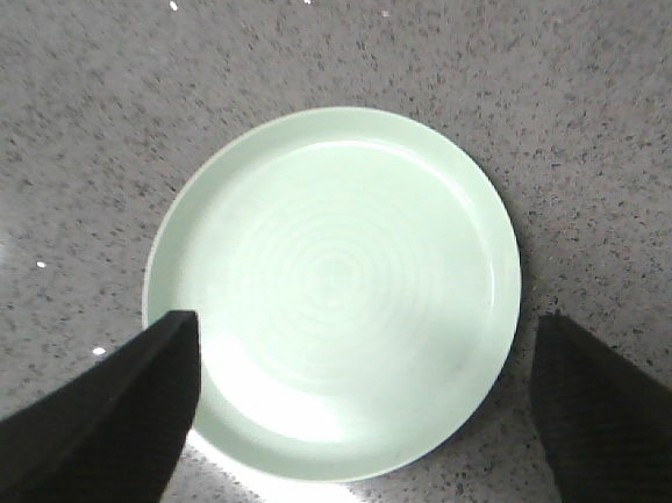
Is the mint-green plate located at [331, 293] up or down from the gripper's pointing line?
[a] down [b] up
a
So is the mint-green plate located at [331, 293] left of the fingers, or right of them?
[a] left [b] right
a
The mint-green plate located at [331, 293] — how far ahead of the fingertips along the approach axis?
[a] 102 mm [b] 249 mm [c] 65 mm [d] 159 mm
d
